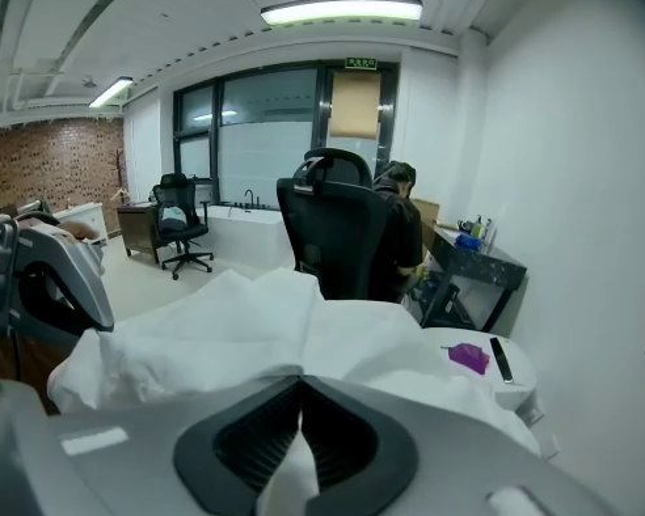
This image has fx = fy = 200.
I'd like the distance from the camera to pixel (262, 160).
A: 267.0 cm B: 504.4 cm
=> A
I'd like the distance from the camera to pixel (443, 321).
A: 239.0 cm B: 114.5 cm C: 54.9 cm
=> B
I'd like the distance from the camera to pixel (458, 317).
A: 351.4 cm B: 119.4 cm C: 245.2 cm D: 171.1 cm
=> B
I'd like the distance from the camera to pixel (152, 174).
A: 399.5 cm B: 128.0 cm C: 273.4 cm D: 187.1 cm
=> C
I'd like the distance from the camera to pixel (370, 202).
A: 28.4 cm B: 53.4 cm
=> B
